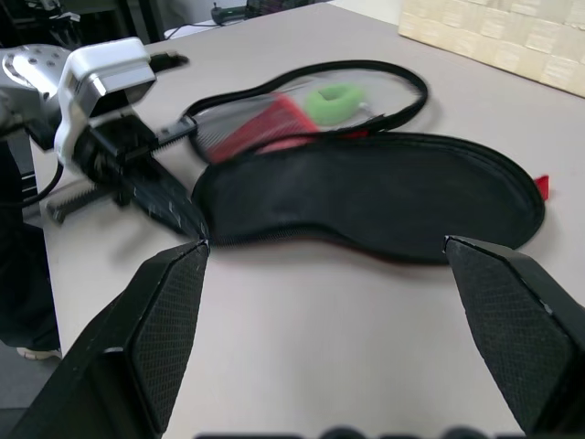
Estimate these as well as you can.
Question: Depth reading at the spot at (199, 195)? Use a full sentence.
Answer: The estimated depth of the spot at (199, 195) from the camera is 30.2 cm.

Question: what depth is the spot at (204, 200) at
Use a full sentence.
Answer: The spot at (204, 200) has a depth from the camera of 29.6 cm.

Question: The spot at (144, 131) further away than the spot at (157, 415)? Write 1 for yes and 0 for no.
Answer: 1

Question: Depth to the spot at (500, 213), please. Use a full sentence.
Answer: From the lens, the spot at (500, 213) is about 26.8 cm away.

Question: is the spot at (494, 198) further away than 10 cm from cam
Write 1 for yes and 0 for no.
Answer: 1

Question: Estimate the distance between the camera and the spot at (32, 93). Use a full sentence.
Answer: Seen from the camera, the spot at (32, 93) lies at a depth of 24.2 cm.

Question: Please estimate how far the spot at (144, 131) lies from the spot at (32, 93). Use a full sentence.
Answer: The 3D distance between the spot at (144, 131) and the spot at (32, 93) comes to 7.5 cm.

